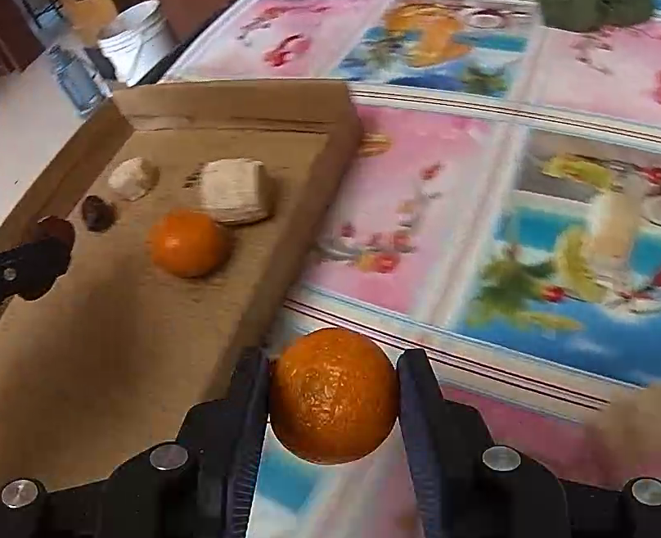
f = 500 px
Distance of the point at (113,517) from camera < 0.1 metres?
Yes
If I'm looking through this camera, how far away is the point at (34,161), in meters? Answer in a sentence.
The depth of the point at (34,161) is 1.999 metres.
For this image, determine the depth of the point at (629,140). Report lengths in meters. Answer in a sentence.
Seen from the camera, the point at (629,140) lies at a depth of 0.226 metres.
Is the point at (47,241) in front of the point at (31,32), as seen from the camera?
Yes
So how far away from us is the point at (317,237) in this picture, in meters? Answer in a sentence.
The image puts the point at (317,237) at a depth of 0.252 metres.
